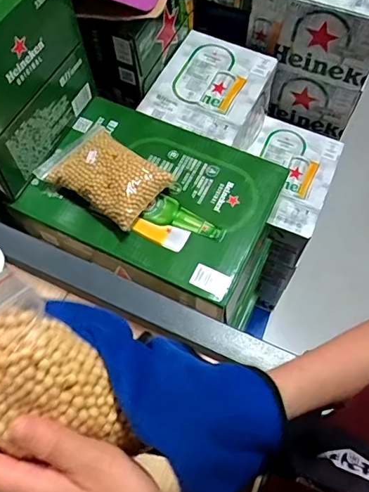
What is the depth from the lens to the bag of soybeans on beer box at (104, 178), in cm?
65.5
